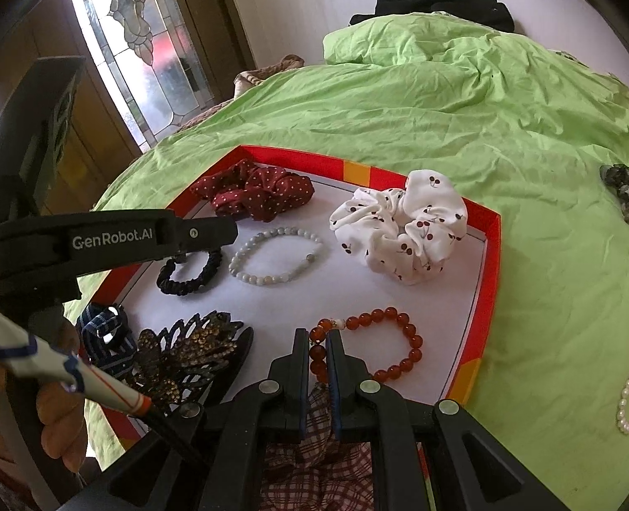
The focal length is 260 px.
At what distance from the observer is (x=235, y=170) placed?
220 mm

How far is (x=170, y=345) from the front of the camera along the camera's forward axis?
0.111 meters

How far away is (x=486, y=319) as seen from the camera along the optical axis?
0.371 ft

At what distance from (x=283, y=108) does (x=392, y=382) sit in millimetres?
439

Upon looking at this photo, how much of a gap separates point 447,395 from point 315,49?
108.9cm

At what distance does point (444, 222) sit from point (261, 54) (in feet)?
3.794

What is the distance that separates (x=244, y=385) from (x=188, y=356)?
40 mm

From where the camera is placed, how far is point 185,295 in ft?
0.589

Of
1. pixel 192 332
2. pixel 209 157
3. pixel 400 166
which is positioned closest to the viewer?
pixel 192 332

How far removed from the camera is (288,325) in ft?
0.502

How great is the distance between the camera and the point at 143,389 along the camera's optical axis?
0.090 m

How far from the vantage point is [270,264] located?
0.602 feet

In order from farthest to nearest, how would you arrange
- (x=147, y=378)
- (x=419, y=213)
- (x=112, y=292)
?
(x=112, y=292), (x=419, y=213), (x=147, y=378)

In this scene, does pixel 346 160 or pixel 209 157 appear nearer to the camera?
pixel 346 160

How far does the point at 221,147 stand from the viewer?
0.316 meters

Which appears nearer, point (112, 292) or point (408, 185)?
point (408, 185)

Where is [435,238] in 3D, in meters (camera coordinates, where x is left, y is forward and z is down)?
(-0.066, 0.129, -0.010)

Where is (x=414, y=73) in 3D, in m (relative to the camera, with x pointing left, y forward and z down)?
(-0.166, 0.323, -0.307)

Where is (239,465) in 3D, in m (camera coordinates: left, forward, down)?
(0.018, 0.043, 0.049)

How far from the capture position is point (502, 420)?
9.4cm

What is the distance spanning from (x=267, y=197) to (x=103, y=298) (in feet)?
0.584

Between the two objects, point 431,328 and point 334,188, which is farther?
point 334,188

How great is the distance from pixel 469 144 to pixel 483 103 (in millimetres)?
156
